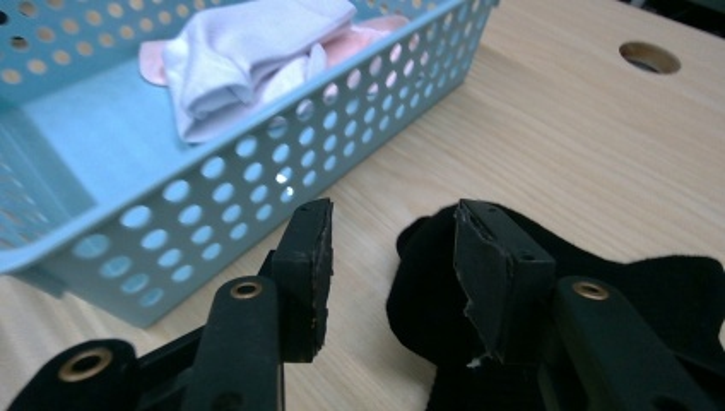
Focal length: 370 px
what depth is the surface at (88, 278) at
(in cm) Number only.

12.1

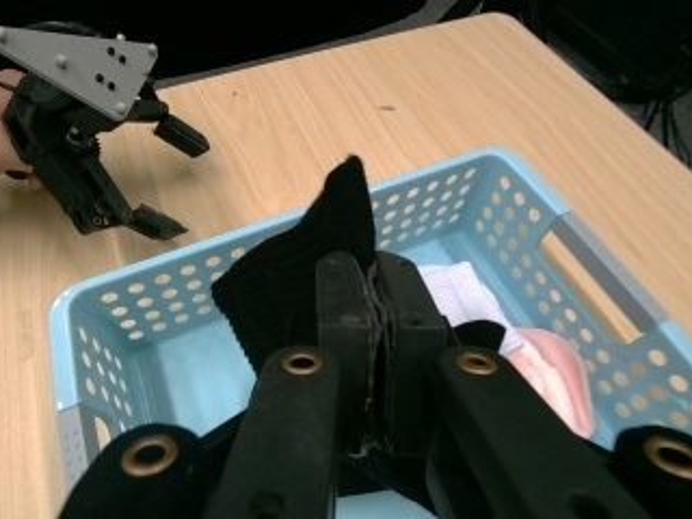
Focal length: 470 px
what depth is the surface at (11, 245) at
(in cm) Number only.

34.7

